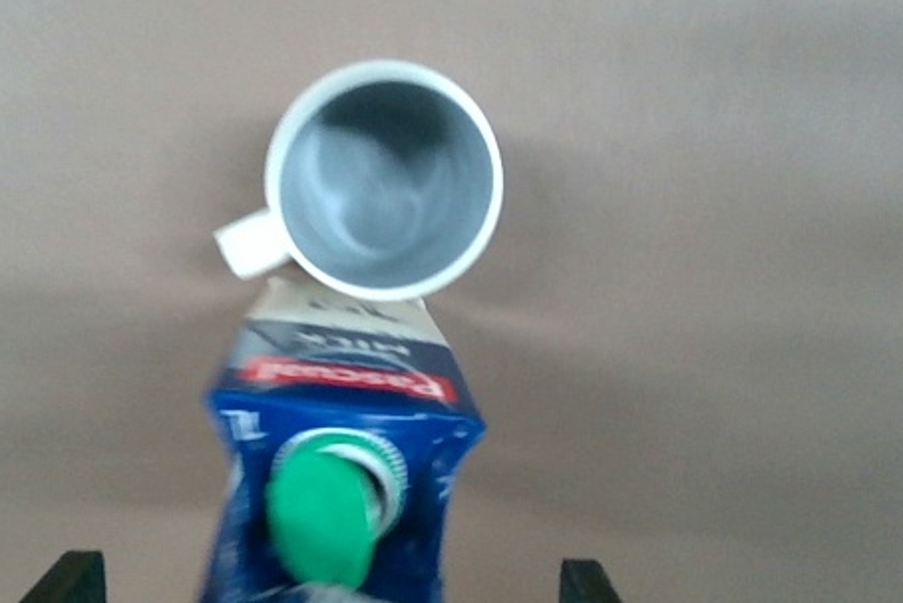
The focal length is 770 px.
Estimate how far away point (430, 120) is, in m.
0.34
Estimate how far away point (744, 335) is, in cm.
38.4
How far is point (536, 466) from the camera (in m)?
0.39
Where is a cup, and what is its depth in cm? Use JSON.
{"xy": [382, 182], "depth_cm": 36.2}
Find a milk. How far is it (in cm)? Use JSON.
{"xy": [337, 520], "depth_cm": 18.2}
